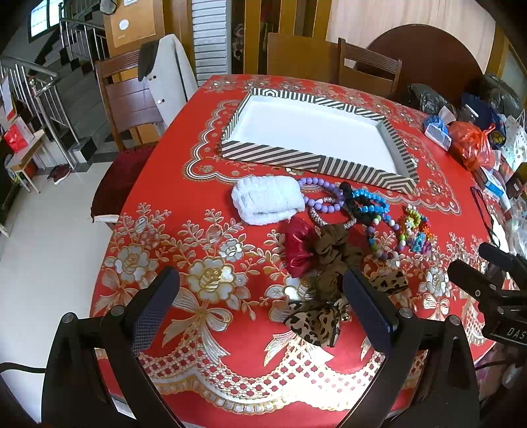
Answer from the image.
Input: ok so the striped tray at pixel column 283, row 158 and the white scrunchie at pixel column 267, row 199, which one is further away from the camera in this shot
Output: striped tray
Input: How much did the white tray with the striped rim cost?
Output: The photo can't tell us what the tray cost.
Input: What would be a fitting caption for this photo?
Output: Robot grippers reach over a table with colourful hair ties and an empty white tray.
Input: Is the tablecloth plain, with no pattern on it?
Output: No, the tablecloth has a flowery pattern.
